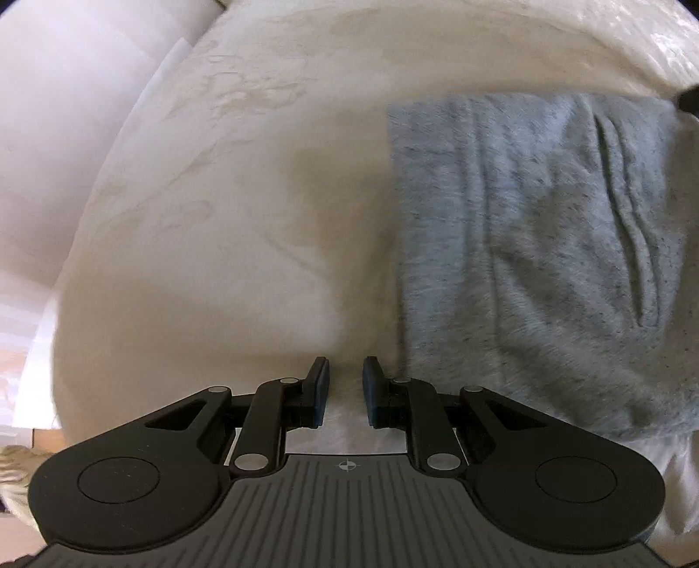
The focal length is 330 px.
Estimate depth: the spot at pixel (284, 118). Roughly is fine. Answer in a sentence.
I'd say 19 cm.
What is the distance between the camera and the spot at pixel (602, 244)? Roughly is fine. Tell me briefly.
Roughly 11 cm from the viewpoint.
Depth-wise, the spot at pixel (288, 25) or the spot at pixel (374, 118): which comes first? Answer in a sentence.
The closer one is the spot at pixel (374, 118).
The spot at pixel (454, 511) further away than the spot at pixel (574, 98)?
No
